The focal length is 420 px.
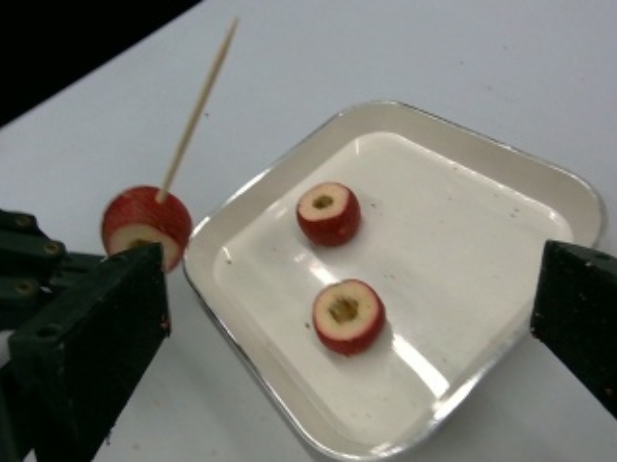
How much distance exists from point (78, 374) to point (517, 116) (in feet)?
0.779

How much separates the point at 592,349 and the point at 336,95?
247 mm

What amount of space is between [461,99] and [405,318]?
14.8cm

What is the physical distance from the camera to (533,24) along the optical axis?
27.2cm

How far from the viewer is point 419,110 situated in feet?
0.737

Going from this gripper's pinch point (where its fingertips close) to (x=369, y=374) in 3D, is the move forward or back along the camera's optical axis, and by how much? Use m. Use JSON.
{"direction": "forward", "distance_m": 0.052}

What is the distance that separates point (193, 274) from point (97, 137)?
0.733 ft

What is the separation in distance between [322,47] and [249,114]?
88mm

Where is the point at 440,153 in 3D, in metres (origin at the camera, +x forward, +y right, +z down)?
(0.223, 0.071, -0.042)

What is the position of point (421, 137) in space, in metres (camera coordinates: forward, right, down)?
(0.230, 0.062, -0.051)

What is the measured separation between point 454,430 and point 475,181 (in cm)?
11.6

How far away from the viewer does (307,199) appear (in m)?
0.206

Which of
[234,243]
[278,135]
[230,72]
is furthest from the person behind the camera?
[230,72]

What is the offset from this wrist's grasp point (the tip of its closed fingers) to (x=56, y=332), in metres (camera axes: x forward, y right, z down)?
(-0.051, -0.046, 0.008)

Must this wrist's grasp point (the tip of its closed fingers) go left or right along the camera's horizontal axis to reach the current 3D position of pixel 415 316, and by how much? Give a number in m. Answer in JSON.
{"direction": "right", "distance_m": 0.035}

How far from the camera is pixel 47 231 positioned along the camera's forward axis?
29.9 centimetres

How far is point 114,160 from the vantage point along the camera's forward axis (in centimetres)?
33.1

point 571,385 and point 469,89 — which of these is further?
point 469,89

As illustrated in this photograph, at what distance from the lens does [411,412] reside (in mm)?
151

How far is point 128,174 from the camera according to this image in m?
0.314

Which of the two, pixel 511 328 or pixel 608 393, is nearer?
pixel 608 393

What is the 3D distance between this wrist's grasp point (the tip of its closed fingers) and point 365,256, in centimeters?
8.8

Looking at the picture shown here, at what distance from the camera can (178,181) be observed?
0.288 m

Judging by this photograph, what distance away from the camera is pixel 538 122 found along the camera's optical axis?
220 mm

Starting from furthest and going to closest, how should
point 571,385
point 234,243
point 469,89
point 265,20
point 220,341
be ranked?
1. point 265,20
2. point 469,89
3. point 234,243
4. point 220,341
5. point 571,385

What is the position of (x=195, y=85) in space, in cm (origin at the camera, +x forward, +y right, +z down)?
(36.8, -9.9, -12.8)

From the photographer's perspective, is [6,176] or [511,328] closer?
[511,328]
